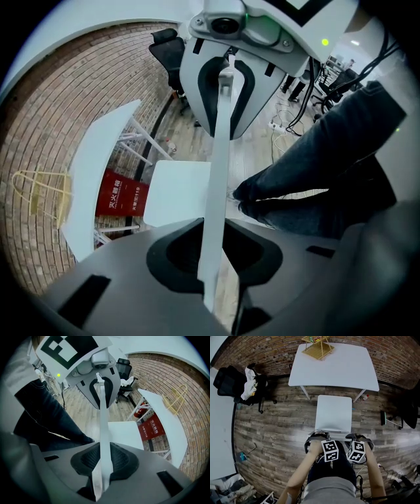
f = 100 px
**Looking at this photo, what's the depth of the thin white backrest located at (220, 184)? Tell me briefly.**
The thin white backrest located at (220, 184) sits about 9.9 centimeters away.

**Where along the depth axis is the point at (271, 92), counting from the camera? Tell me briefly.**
7.6 centimeters.

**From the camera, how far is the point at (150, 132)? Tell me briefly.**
Maybe 117.1 centimeters.

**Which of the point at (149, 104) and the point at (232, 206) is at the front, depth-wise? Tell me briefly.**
The point at (232, 206).

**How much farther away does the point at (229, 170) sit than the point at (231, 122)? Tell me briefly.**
That's about 84.5 centimeters.

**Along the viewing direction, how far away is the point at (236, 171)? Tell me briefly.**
About 94.8 centimeters.

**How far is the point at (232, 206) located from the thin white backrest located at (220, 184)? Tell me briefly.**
Somewhere around 83.4 centimeters.

